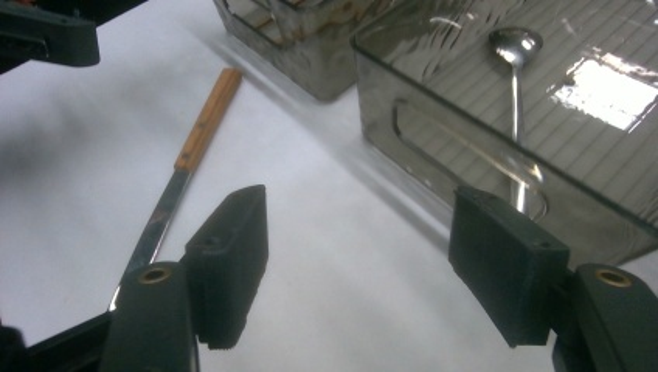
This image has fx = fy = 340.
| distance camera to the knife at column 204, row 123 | 25 cm |
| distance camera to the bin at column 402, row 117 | 18 cm |
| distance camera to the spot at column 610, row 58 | 24 cm |
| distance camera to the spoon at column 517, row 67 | 25 cm |
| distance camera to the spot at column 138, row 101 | 28 cm |
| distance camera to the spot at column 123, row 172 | 25 cm |
